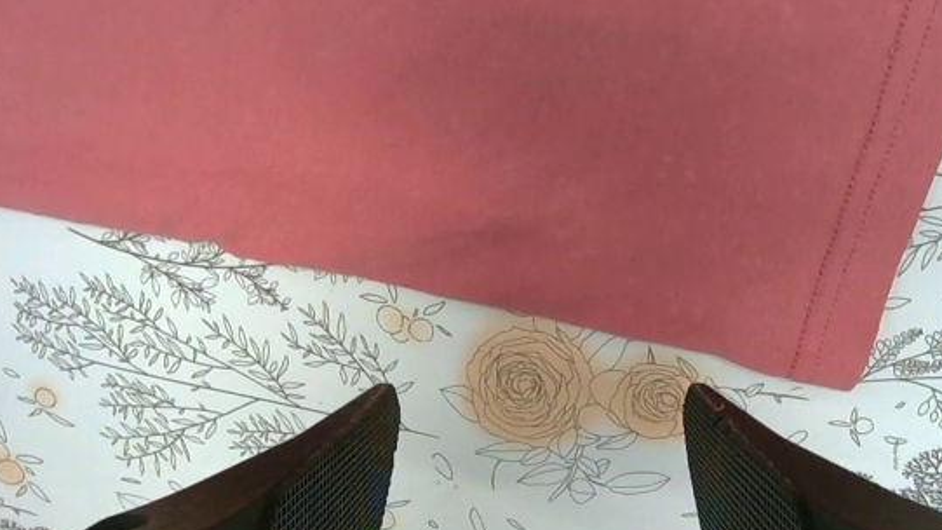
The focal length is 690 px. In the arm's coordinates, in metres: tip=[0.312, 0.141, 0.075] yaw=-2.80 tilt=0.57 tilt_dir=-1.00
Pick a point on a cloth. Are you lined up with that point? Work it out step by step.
Cloth: pixel (646, 112)
Where the gripper would land: (571, 312)
Error right in the image ≈ 0.021 m
Error up in the image ≈ 0.058 m
Image right, in the arm's axes = (cos(yaw), sin(yaw)) = (cos(-2.80), sin(-2.80)) = (-0.942, -0.335)
Image up, in the arm's axes = (-sin(yaw), cos(yaw)) = (0.335, -0.942)
Move = error right × image right + error up × image up = 0.021 × (-0.942, -0.335) + 0.058 × (0.335, -0.942) = (0.000, -0.062) m
Target = tip + move = (0.312, 0.141) + (0.000, -0.062) = (0.312, 0.079) m
Length of the move = √(0.000² + (-0.062)²) = 0.062 m
Lined up (within 0.02 m)? 0.062 ≥ 0.02, so no
